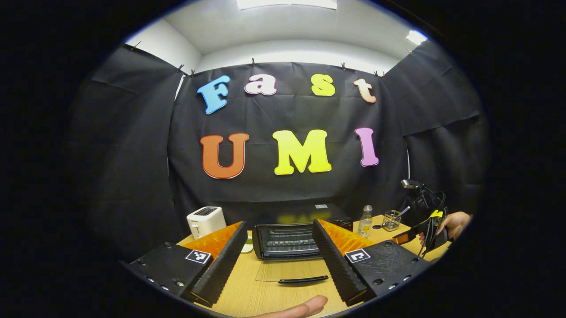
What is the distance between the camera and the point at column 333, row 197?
0.759 m
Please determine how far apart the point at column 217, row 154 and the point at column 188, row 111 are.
0.432 m
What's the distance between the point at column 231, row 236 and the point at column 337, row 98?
1.036 m
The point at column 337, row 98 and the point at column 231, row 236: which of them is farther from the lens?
the point at column 337, row 98
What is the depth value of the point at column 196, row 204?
0.745 m
